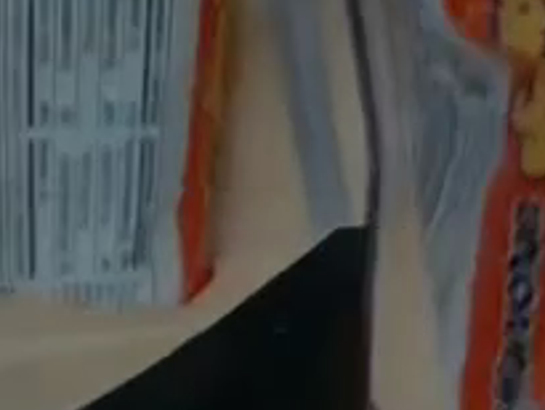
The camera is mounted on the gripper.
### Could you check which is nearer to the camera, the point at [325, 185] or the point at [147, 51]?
The point at [147, 51].

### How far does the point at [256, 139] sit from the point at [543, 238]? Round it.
6 inches.

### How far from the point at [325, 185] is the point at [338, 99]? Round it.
1 inch.

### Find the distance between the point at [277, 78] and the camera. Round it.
9 inches.

